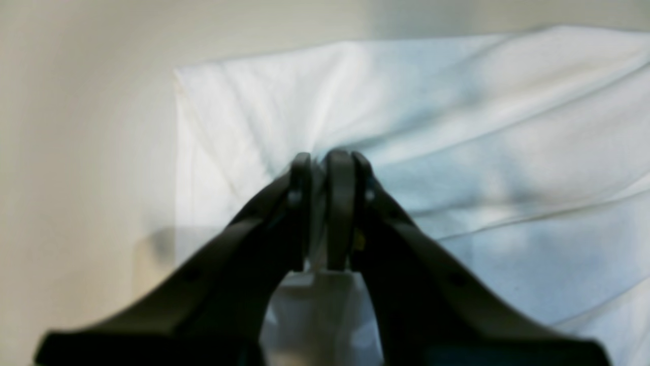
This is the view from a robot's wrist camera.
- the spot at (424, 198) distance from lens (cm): 13.6
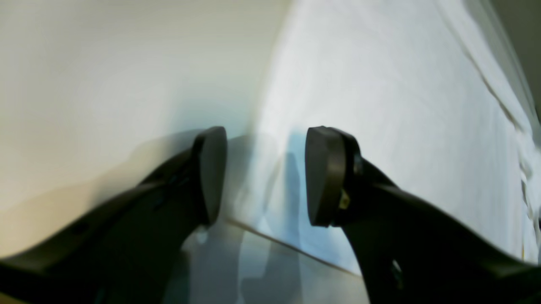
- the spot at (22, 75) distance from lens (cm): 8.7
